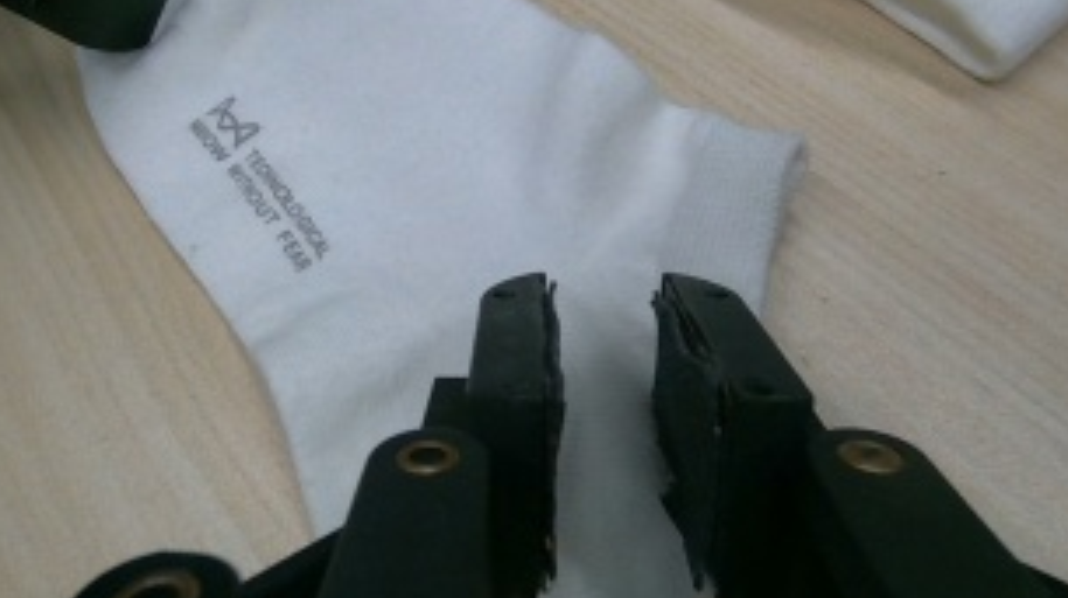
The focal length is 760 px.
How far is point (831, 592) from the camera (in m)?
0.062
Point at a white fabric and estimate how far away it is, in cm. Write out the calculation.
Pixel: (386, 145)
Edges: (297, 469), (552, 19)
Apparent span = sqrt((552 - 297)**2 + (469 - 19)**2) = 517 px
True span ~ 9.4 cm
Distance = focal length * true span / apparent span = 760 * 9.4 / 517 = 13.8 cm
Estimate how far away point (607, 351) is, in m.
0.101
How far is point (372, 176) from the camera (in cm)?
13.8
